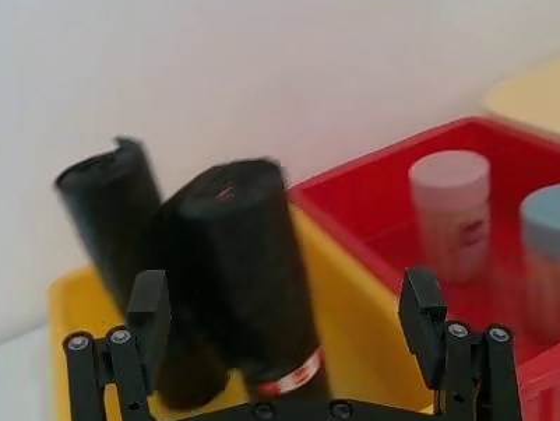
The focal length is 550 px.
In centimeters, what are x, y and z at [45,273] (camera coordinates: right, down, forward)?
(-19.4, 5.2, 45.0)

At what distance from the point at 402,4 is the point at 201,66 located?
20.5cm

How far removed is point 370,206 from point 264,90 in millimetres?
137

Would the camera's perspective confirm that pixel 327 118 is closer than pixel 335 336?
No

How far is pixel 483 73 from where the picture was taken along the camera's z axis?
588 mm

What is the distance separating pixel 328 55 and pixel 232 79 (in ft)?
0.312

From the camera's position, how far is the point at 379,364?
0.346 m

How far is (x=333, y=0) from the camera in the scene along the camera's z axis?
48.1cm

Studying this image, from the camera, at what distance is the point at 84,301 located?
1.397ft

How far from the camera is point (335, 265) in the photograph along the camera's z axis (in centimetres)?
36.9

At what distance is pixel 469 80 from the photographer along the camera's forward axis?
582 millimetres

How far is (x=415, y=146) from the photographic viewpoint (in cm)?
49.4

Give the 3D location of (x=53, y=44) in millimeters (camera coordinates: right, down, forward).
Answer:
(-159, -117, 389)

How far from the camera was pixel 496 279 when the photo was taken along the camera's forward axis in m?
0.418

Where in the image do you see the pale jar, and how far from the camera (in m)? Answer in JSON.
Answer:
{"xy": [450, 207], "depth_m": 0.385}

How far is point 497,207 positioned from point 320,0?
0.794 ft

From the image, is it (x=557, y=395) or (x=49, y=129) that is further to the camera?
(x=49, y=129)
